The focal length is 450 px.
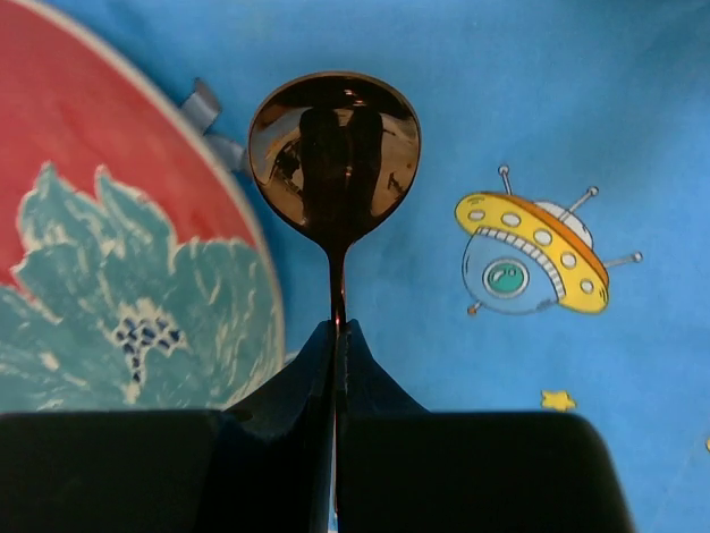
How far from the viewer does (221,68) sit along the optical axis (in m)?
0.15

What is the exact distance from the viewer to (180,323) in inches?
7.61

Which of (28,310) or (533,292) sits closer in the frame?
(533,292)

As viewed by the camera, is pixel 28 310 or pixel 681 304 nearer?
pixel 681 304

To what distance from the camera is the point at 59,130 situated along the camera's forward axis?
159mm

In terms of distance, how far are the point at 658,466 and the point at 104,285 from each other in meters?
0.25

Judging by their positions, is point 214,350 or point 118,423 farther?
point 214,350

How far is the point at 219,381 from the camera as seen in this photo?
0.647ft

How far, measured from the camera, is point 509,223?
0.489ft

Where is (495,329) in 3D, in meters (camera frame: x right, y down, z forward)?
(0.053, 0.024, 0.169)

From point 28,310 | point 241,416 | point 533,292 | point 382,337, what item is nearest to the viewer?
point 241,416

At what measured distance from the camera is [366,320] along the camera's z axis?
17.9 cm

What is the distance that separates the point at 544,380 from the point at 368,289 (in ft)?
0.26

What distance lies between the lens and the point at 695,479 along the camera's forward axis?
0.606 feet

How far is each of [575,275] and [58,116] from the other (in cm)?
18.8

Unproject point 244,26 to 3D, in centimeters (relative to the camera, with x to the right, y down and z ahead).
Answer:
(-3.4, -7.4, 13.9)

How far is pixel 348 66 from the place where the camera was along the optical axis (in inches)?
5.41

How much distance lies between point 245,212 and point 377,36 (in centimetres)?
6.7

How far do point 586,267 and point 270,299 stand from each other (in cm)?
10.9

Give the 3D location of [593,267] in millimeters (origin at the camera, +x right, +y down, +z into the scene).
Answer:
(80, 0, 150)

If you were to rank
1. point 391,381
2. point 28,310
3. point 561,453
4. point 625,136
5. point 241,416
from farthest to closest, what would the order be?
point 28,310 → point 625,136 → point 391,381 → point 241,416 → point 561,453

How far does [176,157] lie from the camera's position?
0.487 ft

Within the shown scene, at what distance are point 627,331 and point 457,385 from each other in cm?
6.6
